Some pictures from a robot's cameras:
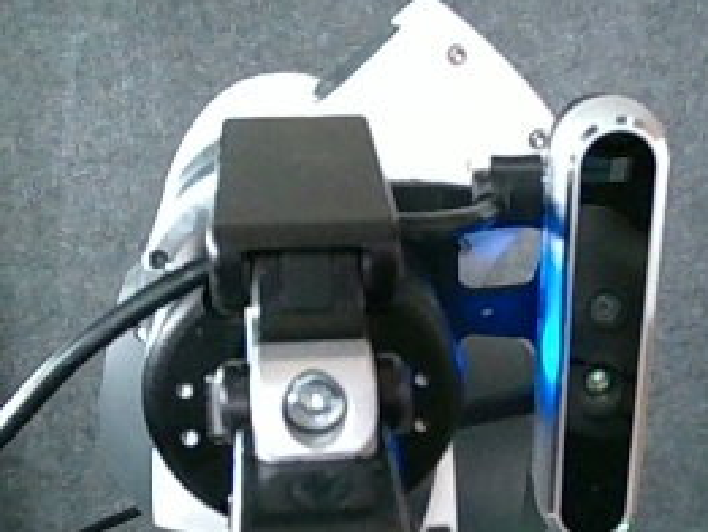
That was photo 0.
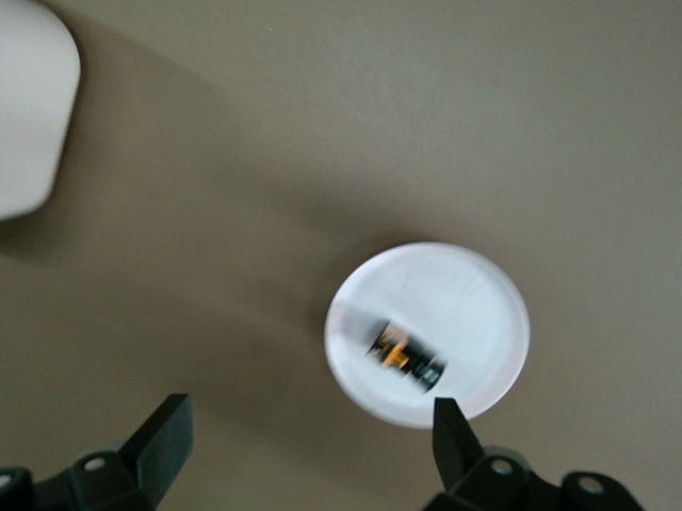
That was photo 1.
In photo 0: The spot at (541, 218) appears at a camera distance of 25cm.
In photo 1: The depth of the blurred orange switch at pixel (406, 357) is 37cm.
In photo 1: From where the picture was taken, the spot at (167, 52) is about 37cm away.
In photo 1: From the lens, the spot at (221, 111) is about 37cm away.
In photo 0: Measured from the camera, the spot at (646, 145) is 24cm away.
